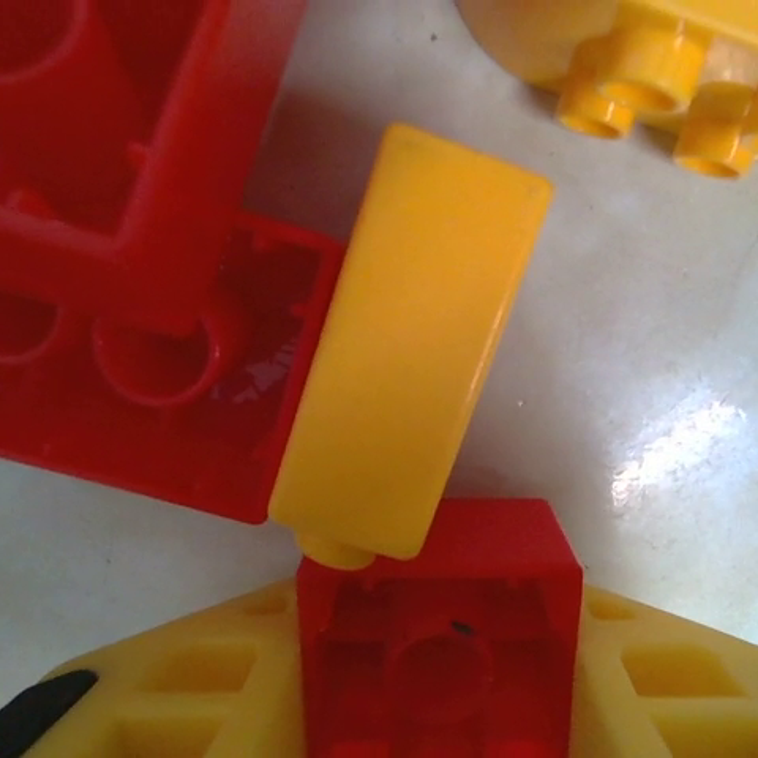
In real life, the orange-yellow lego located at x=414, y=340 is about 4.3 cm long.
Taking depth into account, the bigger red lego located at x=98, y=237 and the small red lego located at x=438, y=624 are 5.0 cm apart.
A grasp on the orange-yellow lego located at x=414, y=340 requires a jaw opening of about 1.5 cm.
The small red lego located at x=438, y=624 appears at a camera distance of 6.7 cm.
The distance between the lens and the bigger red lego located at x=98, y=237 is 4.0 cm.
